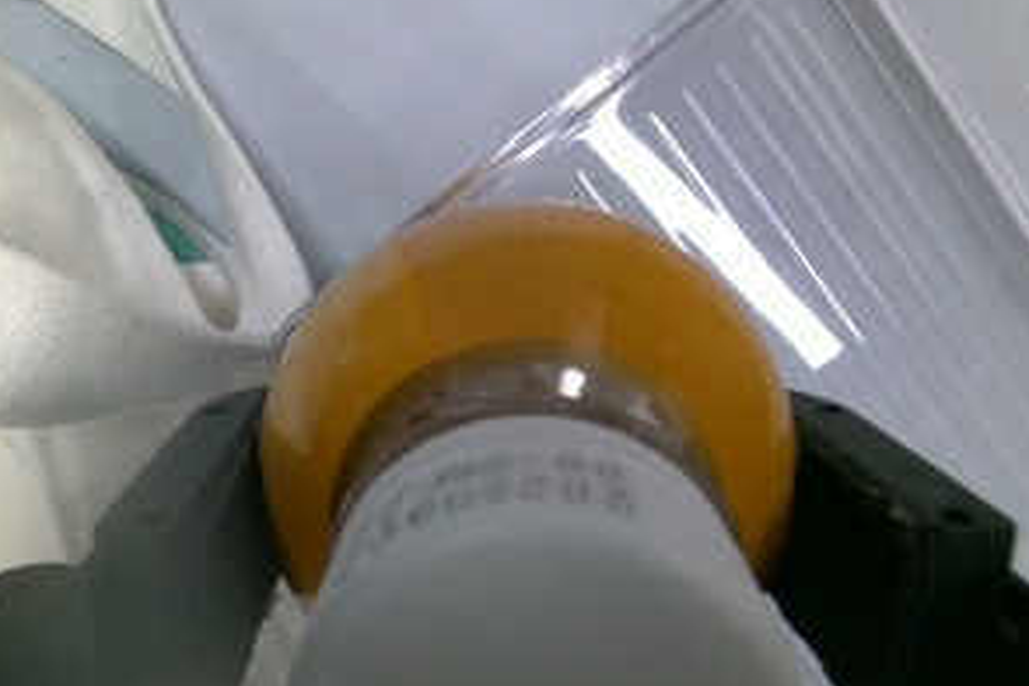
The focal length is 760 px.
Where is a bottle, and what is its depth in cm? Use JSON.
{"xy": [530, 439], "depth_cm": 6.5}
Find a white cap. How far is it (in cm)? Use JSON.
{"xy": [544, 663], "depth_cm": 5.4}
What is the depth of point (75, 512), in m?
0.139
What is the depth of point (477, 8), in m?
0.191
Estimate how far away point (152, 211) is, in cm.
19.5
